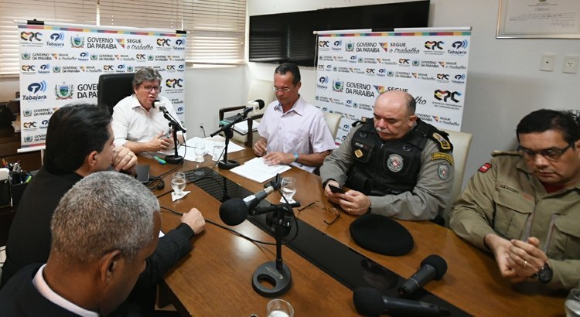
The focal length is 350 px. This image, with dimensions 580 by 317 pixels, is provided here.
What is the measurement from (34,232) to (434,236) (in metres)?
1.45

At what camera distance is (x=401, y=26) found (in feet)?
10.5

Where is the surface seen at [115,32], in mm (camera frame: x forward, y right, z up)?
(3465, -1746, 1258)

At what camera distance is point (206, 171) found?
207cm

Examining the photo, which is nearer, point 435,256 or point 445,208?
point 435,256

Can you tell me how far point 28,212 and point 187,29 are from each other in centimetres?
402

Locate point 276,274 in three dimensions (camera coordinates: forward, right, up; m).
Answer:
(1.14, -0.04, -0.38)

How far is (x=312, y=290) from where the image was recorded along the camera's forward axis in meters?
1.10

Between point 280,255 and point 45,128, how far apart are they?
3173 mm

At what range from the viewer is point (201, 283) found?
3.64ft

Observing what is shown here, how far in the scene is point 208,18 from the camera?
4.81 m

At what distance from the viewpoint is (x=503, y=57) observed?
2.75 metres

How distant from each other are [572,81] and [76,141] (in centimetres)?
305

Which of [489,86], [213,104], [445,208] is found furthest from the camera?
[213,104]

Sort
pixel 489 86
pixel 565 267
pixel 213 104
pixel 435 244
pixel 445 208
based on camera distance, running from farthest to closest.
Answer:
pixel 213 104 → pixel 489 86 → pixel 445 208 → pixel 435 244 → pixel 565 267

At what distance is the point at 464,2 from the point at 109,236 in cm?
319

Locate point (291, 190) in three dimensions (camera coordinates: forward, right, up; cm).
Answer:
(164, 1, -15)

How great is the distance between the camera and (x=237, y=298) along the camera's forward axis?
1.05 meters

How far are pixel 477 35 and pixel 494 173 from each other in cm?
186

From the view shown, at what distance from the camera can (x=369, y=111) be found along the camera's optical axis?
3.34 metres

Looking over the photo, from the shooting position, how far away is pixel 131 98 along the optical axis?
105 inches

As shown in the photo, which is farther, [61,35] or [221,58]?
[221,58]

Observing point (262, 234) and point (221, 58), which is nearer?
point (262, 234)
